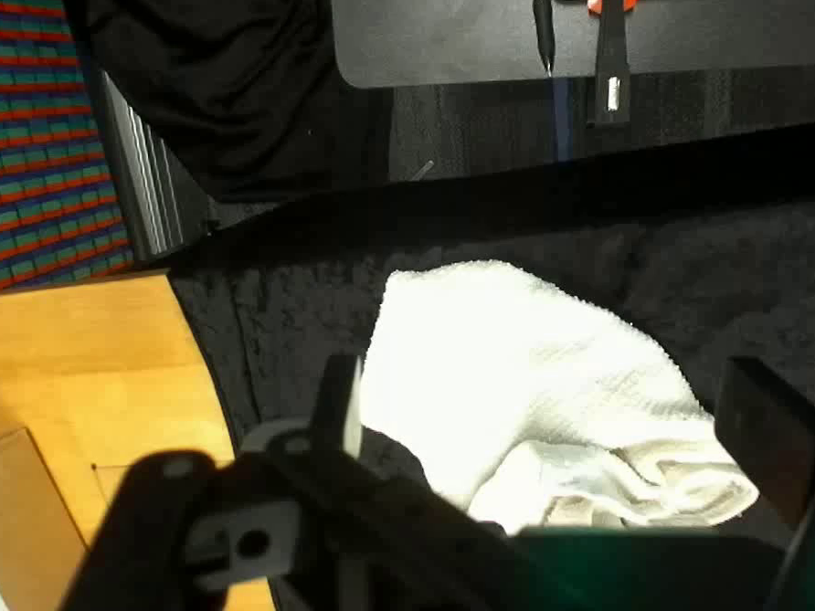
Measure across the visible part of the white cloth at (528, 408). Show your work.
True size ≈ 24.1 cm
Edge pixels: (373, 335), (743, 510)
Apparent size = √((743 − 373)² + (510 − 335)²) = 409 px
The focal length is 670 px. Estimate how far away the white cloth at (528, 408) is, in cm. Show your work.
Distance from the camera = focal length × true size / apparent size = 670 × 24.1 / 409 = 39.5 cm
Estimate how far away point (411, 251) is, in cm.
41.2
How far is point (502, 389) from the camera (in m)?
0.401
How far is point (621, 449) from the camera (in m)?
0.390
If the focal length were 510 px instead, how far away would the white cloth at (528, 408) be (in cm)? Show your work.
Distance from the camera = focal length × true size / apparent size = 510 × 24.1 / 409 = 30.1 cm
